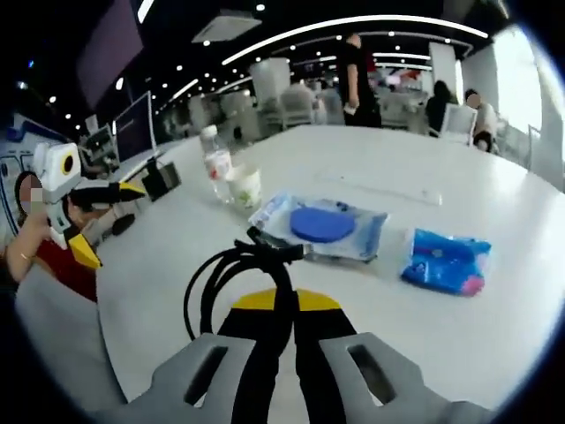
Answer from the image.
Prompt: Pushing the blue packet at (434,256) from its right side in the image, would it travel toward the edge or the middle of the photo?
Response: the middle

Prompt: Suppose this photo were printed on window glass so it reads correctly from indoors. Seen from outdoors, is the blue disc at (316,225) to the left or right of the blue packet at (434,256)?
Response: right

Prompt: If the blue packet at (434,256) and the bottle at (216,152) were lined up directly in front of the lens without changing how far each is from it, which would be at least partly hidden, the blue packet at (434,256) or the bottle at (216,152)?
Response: the bottle

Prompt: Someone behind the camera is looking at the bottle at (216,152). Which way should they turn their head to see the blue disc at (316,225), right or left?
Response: right

